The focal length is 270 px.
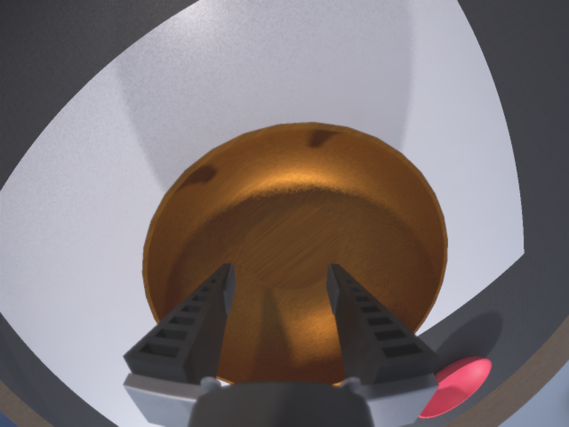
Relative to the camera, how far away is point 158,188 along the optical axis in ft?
0.589

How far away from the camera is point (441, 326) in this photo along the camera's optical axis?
250mm

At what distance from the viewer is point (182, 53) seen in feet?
0.502

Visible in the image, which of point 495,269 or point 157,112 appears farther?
point 495,269

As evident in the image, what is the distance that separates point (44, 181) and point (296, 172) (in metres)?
0.214

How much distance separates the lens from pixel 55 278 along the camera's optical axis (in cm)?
19.3

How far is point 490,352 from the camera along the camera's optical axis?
28.9cm

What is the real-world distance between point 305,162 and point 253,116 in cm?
4.8

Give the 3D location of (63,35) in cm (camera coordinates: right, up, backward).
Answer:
(-18.1, 14.6, -13.2)

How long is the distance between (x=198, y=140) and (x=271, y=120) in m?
0.051

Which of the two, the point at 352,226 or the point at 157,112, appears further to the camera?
the point at 352,226

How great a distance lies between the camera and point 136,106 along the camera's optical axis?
0.526 feet

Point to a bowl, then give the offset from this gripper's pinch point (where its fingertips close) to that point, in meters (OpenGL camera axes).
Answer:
(292, 241), offset (0.007, 0.013, -0.055)

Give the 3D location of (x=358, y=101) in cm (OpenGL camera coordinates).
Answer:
(5.2, 7.9, -17.4)

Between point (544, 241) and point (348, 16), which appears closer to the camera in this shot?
point (348, 16)

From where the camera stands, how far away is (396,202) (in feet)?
0.532

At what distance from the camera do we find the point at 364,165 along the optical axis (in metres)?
0.153

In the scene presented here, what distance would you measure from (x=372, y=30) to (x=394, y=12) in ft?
0.093
